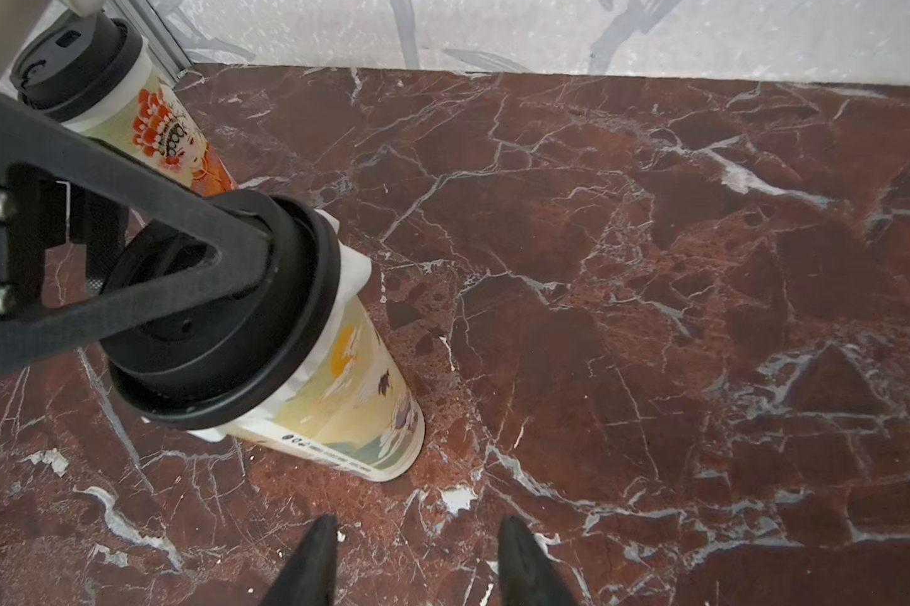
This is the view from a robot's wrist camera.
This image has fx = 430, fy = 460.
Operator: How far forward of the tool tip is the black lid seen at <76, 60>, along the tool axis?
1) 6.2 cm 2) 12.1 cm 3) 23.6 cm 4) 3.2 cm
Robot: 3) 23.6 cm
Operator: In this picture, the black lid seen at <76, 60> is left of the gripper or right?
1) left 2) right
Robot: 1) left
Operator: From the wrist camera's point of view, how high or low is the black lid seen at <76, 60> relative to the gripper's aim?
1) up: 9.0 cm 2) down: 9.0 cm
Robot: 1) up: 9.0 cm
